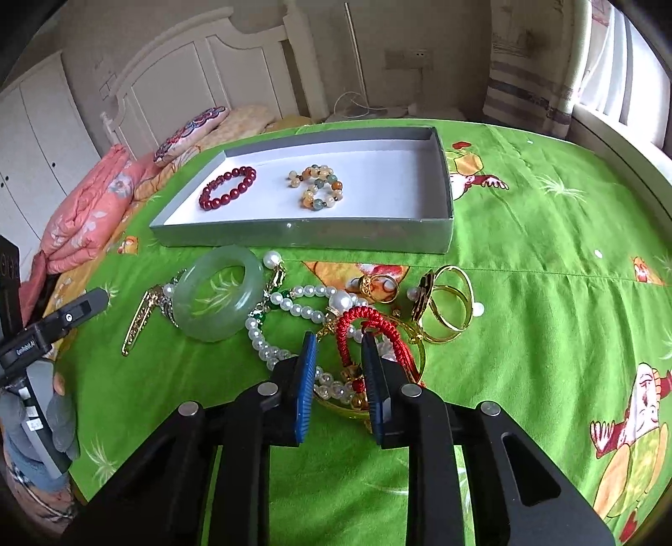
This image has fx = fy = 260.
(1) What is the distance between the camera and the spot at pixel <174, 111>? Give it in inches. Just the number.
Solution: 37.1
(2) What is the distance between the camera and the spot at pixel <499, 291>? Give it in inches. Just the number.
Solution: 5.5
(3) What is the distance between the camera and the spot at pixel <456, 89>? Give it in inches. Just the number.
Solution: 28.3
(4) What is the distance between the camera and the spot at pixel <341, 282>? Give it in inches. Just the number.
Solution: 6.7
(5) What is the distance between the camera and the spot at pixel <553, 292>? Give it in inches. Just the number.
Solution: 5.0
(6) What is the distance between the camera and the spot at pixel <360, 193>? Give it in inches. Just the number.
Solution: 8.9
